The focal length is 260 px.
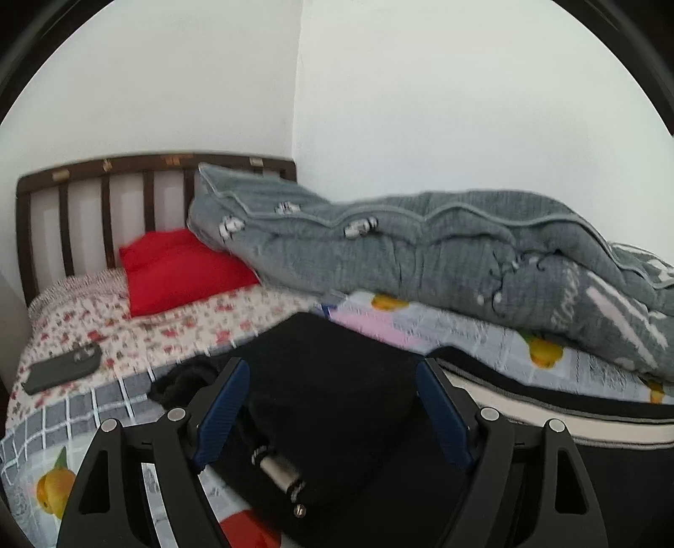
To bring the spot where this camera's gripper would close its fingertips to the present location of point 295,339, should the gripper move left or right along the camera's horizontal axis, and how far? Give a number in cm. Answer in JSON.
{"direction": "left", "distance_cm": 4.5}

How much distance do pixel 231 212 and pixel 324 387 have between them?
470mm

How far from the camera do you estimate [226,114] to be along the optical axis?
658mm

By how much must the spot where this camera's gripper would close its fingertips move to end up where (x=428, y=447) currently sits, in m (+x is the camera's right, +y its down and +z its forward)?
(0.072, 0.082, 0.033)

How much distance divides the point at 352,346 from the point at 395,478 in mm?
172

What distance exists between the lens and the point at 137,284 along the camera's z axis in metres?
0.409

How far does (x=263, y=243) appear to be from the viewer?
0.495 metres

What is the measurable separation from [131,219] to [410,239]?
69.0 cm

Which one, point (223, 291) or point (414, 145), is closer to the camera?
point (223, 291)

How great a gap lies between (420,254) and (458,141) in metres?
0.390

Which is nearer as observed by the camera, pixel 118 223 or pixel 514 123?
pixel 514 123

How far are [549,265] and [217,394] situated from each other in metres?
0.394

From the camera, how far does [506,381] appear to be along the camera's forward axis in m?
0.221

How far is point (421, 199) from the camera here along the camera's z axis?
45.1 cm

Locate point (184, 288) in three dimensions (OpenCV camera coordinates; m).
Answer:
(-0.280, -0.008, 0.436)

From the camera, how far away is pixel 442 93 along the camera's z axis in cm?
50.9

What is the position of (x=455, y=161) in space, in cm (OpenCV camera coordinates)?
(31.6, -34.0, 55.6)

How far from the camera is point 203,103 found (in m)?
0.580

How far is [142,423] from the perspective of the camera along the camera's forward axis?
0.165 m

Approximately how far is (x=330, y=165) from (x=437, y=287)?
2.081 ft

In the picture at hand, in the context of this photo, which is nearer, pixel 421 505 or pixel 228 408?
pixel 228 408

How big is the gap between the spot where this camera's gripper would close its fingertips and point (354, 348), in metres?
0.169

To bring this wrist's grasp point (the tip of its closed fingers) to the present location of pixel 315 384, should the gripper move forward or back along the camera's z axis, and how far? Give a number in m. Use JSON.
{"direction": "forward", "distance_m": 0.102}

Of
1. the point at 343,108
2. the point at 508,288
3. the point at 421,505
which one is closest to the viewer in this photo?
the point at 421,505

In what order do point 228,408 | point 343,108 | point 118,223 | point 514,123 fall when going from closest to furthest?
point 228,408
point 514,123
point 118,223
point 343,108

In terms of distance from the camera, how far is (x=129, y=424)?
0.515 feet

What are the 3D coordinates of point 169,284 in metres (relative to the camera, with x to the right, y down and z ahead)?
(-0.312, -0.016, 0.425)
